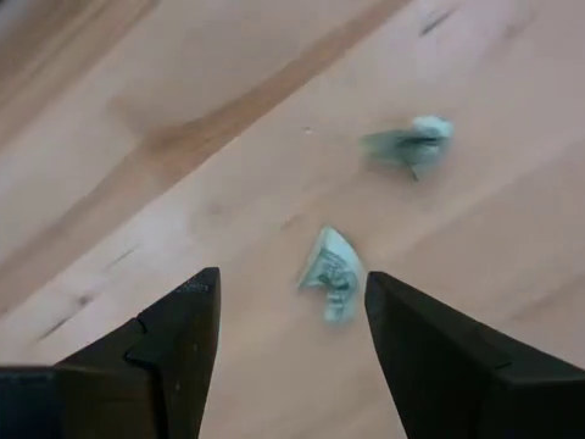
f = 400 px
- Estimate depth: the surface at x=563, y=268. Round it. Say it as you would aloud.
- Eight inches.
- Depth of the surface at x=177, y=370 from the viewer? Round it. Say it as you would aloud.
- Three inches.
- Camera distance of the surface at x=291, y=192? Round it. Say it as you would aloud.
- Seven inches.
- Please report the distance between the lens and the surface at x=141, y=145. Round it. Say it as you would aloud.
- Seven inches.
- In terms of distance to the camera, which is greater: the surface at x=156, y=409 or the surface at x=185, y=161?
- The surface at x=185, y=161.
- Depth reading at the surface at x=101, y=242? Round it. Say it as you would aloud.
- Seven inches.
